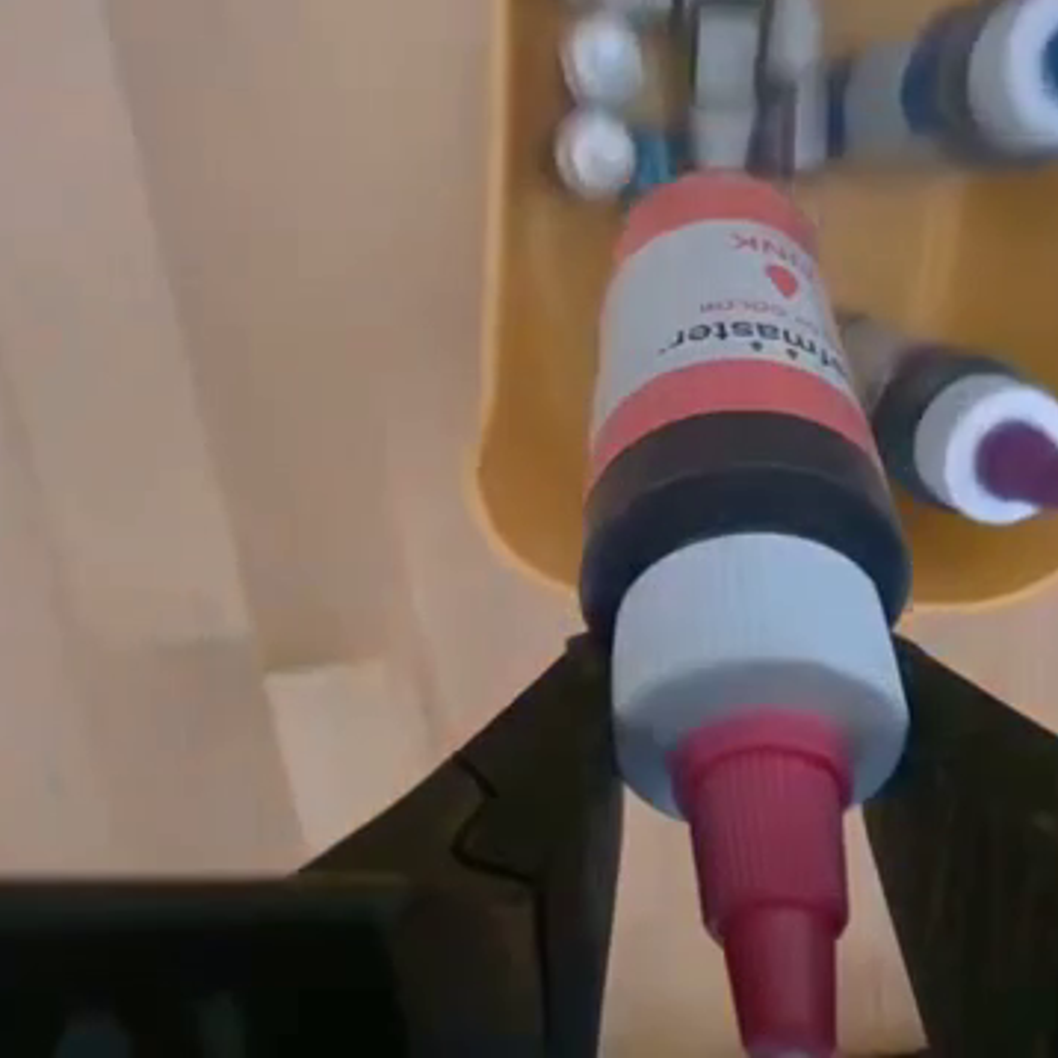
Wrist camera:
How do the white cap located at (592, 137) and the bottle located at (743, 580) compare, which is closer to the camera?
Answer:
the bottle
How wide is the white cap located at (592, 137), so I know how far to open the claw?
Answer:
0.017 meters
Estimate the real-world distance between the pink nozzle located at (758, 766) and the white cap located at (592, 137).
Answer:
0.171 meters
